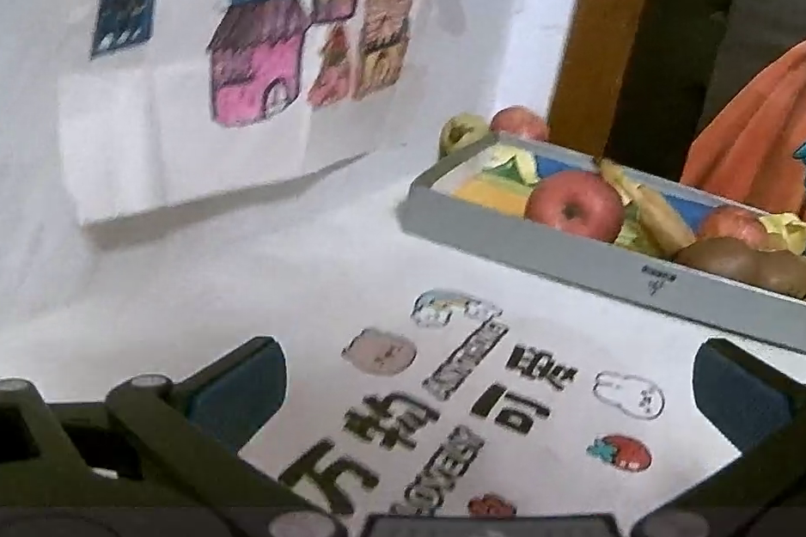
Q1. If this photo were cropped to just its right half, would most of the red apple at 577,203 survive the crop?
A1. yes

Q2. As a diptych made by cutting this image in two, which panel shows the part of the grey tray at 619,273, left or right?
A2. right

